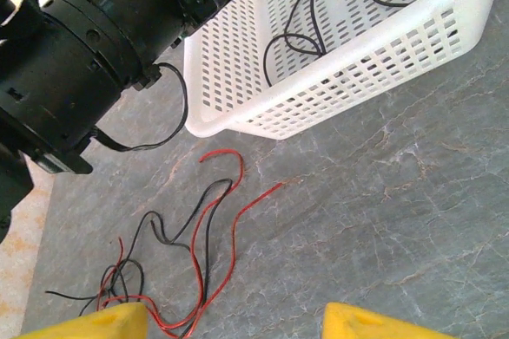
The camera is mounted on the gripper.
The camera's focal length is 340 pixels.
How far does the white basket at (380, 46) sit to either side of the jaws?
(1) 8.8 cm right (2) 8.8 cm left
1
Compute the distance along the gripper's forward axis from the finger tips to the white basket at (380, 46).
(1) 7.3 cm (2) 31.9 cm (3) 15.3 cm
3
